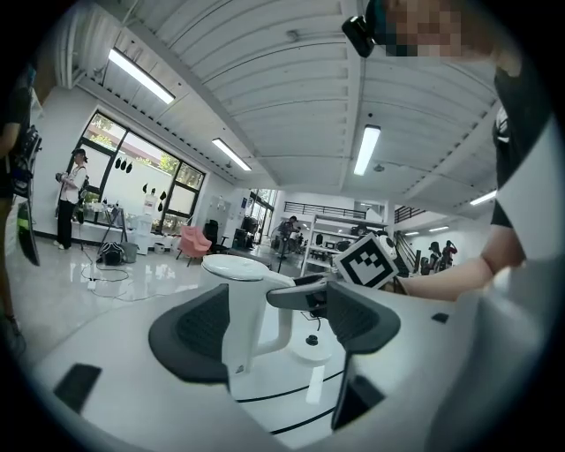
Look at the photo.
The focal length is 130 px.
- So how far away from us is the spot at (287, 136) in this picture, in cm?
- 216 centimetres
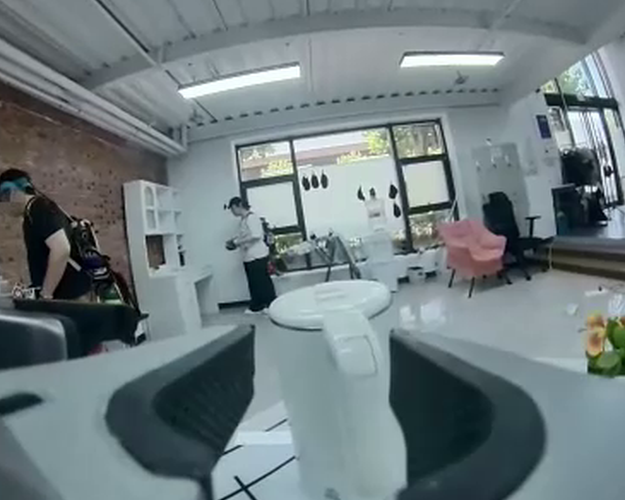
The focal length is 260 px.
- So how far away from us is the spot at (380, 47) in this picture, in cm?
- 214 centimetres
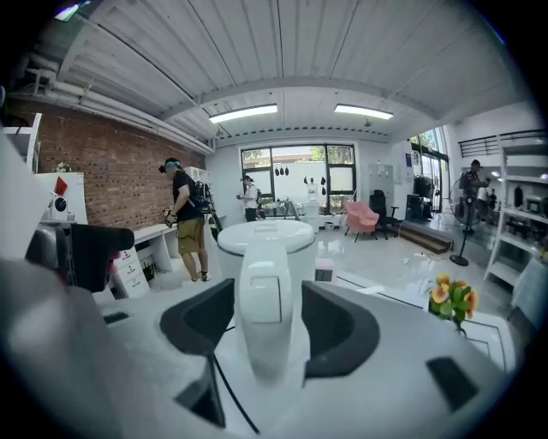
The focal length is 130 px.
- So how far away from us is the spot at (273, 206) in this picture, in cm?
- 354 centimetres
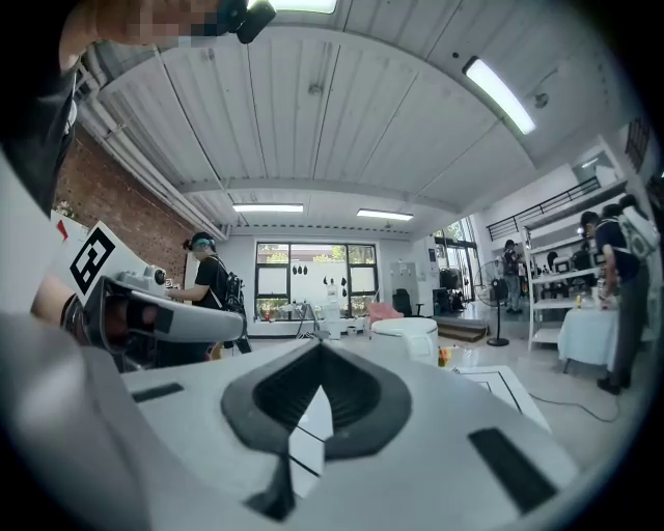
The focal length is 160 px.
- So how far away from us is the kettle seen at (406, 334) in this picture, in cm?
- 22 centimetres
